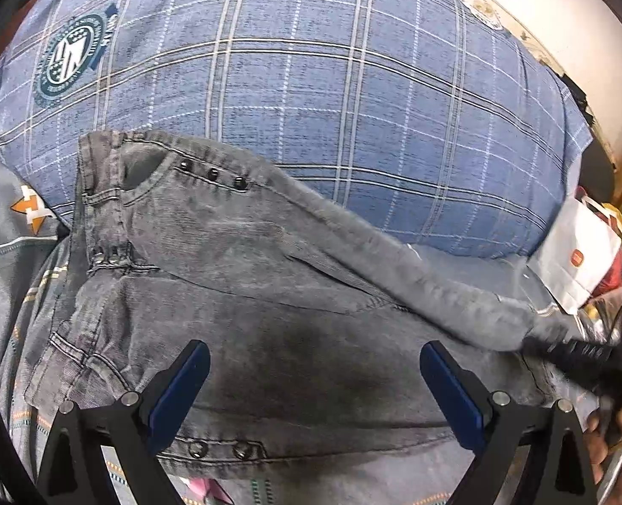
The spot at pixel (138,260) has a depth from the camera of 10 inches.
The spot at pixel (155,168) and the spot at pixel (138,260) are 4 inches apart.
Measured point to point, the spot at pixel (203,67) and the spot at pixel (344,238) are 10 inches apart.
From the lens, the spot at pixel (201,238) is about 10 inches away.
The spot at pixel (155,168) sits 9 inches from the camera.
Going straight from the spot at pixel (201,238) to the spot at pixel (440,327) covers 11 inches.
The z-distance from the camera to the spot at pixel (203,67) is 9 inches.
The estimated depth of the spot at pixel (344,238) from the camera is 12 inches.
